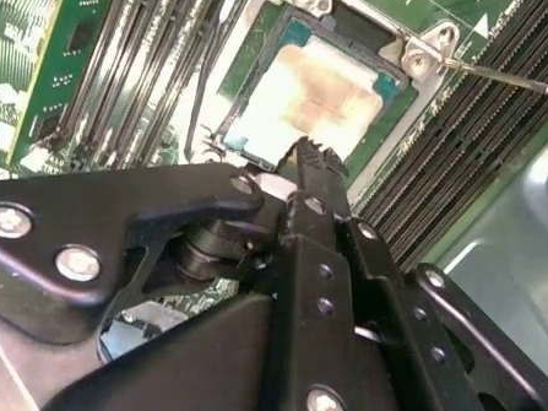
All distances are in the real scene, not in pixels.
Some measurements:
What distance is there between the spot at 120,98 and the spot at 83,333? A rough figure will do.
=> ~13 cm
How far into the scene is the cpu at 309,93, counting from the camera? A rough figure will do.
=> ~17 cm
